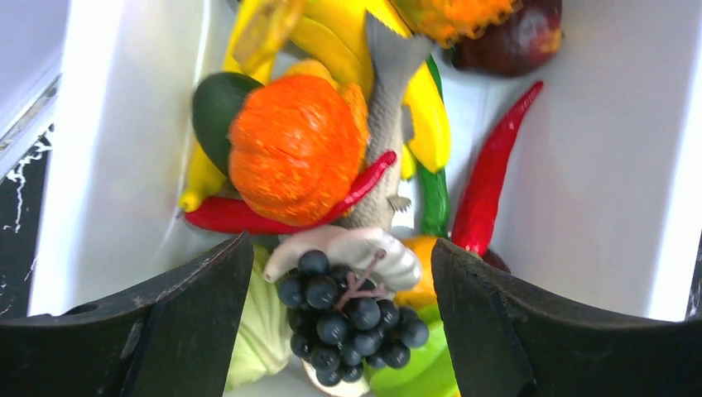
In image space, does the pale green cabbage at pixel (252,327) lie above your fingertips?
no
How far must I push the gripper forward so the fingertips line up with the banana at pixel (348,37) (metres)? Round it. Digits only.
0.16
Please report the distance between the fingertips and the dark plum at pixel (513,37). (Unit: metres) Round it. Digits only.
0.21
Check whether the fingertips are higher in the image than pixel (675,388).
yes
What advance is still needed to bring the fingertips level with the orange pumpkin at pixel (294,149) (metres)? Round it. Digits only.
0.04
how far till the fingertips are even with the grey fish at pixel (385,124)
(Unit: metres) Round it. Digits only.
0.12
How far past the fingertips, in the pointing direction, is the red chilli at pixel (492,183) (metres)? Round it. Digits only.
0.12
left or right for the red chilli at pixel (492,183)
right
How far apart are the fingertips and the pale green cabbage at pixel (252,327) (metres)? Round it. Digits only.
0.11
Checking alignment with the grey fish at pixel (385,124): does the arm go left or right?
right
